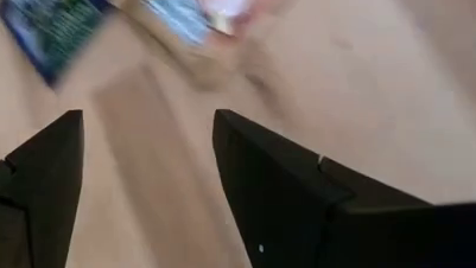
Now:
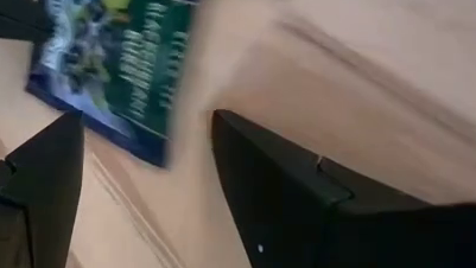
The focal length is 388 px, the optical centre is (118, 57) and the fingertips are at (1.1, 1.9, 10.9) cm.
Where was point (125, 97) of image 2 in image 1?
[49, 45]
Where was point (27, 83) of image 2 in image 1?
out of view
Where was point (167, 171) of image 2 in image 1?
[54, 92]
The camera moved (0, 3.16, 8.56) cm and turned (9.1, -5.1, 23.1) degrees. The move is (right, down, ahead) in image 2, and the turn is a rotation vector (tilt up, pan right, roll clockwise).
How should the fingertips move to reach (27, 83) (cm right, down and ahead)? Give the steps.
Match in image 1: out of view, so can't triangulate
Depth ≈ 16.7 cm
Right of the camera = (x - centre x) * depth / focal length = (27 - 118) * 16.7 / 388 = -3.9 cm
Down from the camera = (y - centre y) * depth / focal length = (83 - 57) * 16.7 / 388 = 1.1 cm
From the fingertips = (right, down, depth) - fingertips = (-3.9, 1.1, 16.7) - (1.1, 1.9, 10.9) = (-5.0, -0.8, 5.8) cm
Between the fingers? no
